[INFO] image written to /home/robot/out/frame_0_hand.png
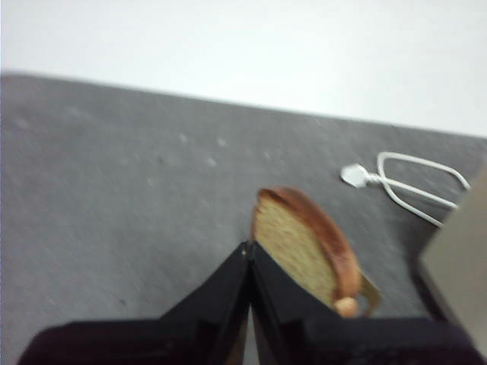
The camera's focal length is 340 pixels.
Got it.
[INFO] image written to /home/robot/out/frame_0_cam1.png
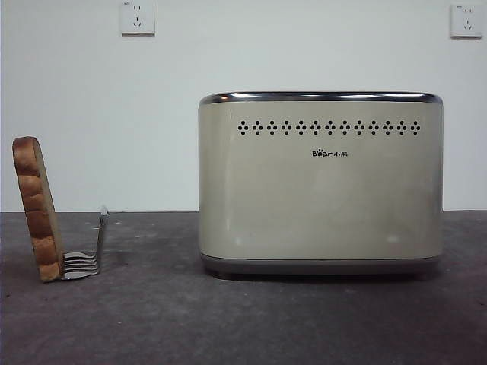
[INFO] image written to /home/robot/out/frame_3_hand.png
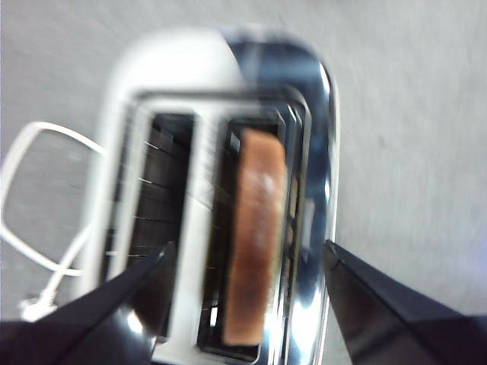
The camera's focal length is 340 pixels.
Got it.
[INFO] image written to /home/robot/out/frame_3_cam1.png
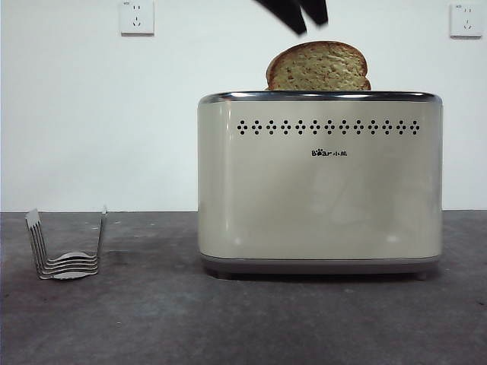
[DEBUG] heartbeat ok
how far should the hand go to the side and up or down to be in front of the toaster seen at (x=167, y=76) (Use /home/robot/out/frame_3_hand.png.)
left: 2.2 inches, up: 2.2 inches
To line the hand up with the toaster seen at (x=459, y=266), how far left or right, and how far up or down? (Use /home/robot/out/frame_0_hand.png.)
right: 8.0 inches, down: 4.8 inches
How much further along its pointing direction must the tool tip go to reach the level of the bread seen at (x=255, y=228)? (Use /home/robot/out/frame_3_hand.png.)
2.4 inches
